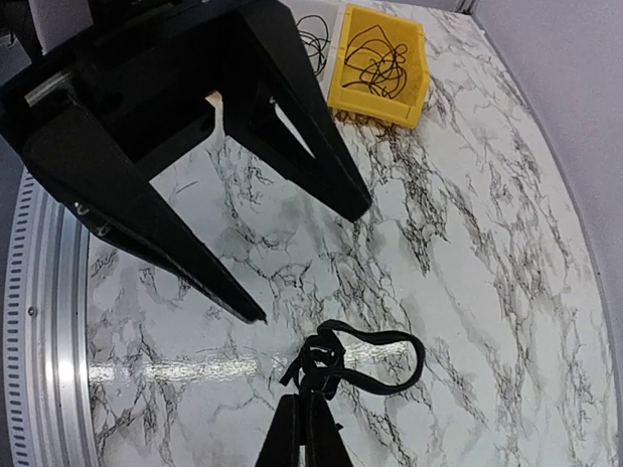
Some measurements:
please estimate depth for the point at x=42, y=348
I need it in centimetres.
~29.2 centimetres.
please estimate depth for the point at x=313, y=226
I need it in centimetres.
~38.6 centimetres.
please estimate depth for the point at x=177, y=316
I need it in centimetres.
~33.0 centimetres.
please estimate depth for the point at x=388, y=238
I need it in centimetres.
~39.4 centimetres.
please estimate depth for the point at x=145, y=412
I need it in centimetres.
~28.9 centimetres.
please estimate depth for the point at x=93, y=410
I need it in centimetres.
~27.9 centimetres.
